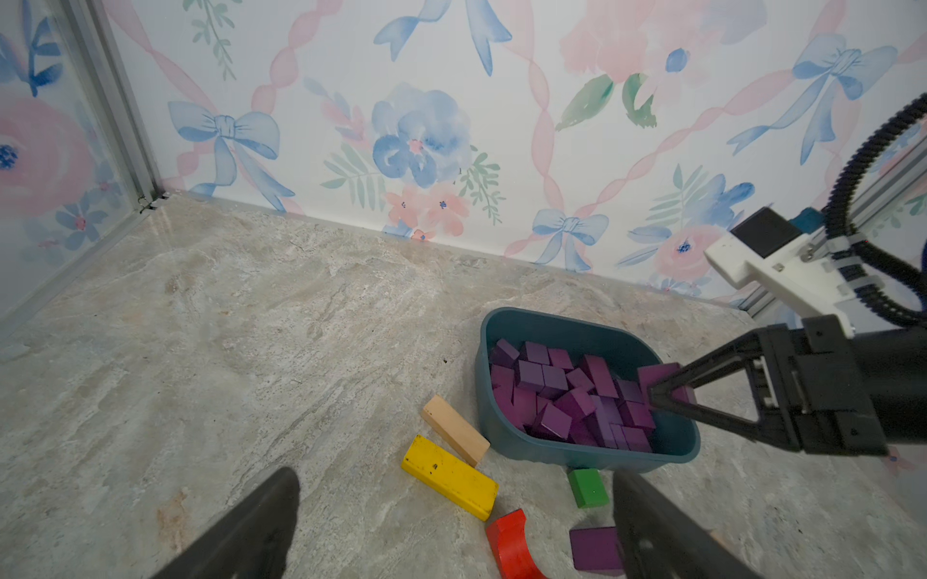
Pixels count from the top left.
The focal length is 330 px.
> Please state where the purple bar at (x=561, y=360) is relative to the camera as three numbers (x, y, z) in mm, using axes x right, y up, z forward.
(133, -80, 414)
